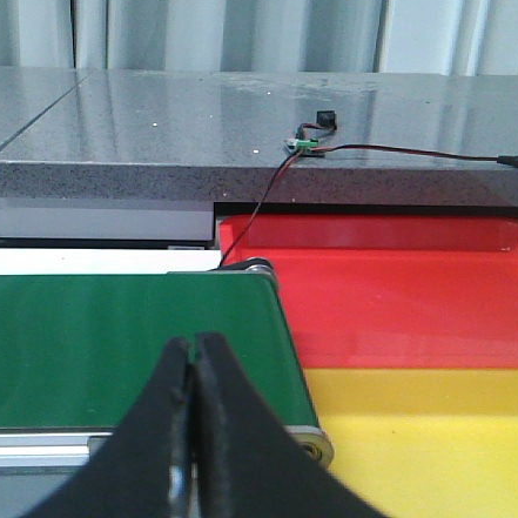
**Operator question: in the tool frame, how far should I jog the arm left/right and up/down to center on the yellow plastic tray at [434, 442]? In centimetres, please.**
14.3 cm to the right; 18.0 cm down

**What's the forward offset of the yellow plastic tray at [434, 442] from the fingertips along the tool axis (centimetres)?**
About 19.0 cm

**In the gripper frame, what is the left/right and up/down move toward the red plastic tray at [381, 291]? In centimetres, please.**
16.4 cm to the right; 17.0 cm down

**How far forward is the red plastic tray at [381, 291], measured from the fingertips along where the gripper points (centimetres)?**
About 37.0 cm

